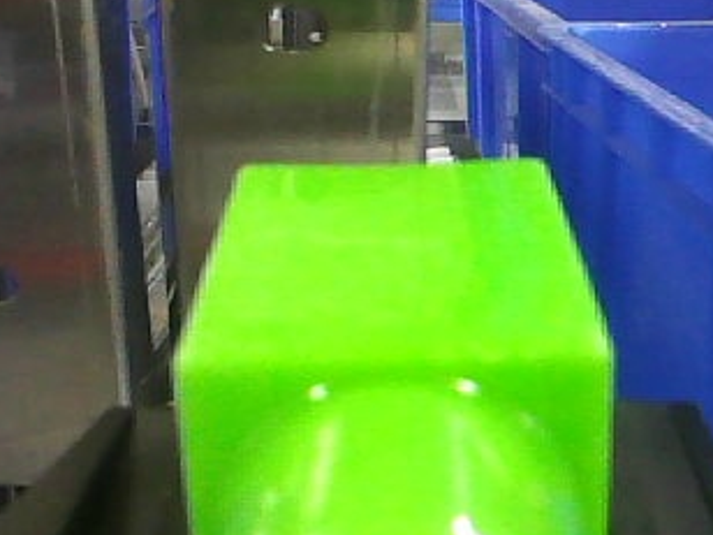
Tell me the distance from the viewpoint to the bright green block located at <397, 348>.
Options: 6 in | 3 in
3 in
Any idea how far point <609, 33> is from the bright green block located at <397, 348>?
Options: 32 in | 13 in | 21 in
21 in
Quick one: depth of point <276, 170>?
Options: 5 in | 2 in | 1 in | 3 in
5 in
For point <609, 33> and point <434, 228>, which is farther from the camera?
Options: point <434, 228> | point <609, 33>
point <609, 33>
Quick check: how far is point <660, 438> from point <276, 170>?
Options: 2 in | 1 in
2 in
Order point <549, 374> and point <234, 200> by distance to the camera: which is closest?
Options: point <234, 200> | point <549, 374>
point <549, 374>
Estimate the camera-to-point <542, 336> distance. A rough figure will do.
3 in
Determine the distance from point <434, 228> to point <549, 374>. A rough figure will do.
1 in
